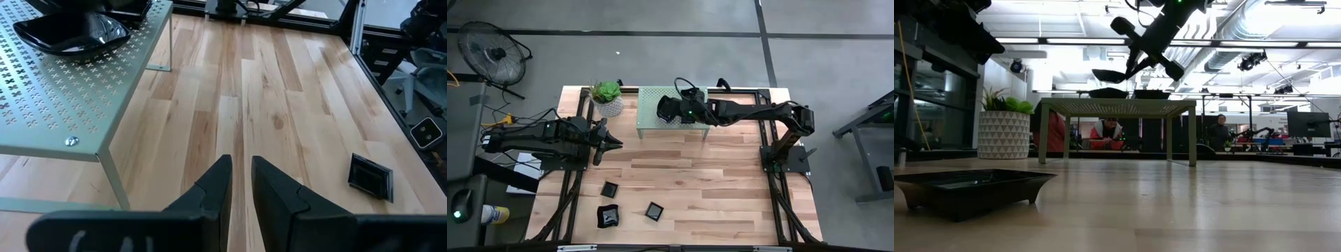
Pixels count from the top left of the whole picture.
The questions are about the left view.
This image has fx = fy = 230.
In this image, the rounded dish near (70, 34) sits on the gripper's left.
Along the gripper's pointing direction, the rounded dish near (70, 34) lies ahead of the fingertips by 16.5 cm.
